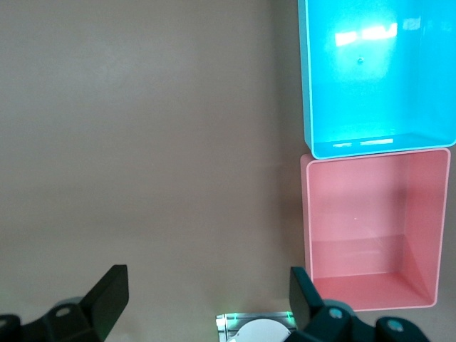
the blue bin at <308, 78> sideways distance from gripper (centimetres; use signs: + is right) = 14
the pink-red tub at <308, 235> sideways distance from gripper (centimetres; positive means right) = 17
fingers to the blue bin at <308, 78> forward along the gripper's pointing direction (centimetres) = 31
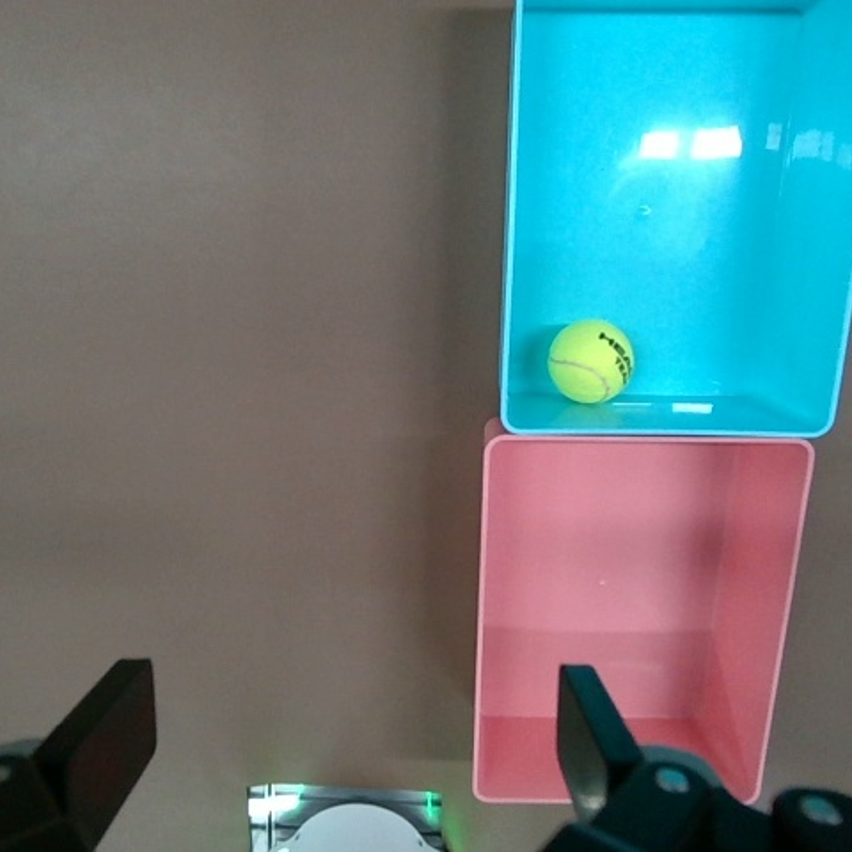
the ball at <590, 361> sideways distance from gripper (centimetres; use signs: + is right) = 16
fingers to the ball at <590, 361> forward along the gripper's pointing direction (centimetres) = 38
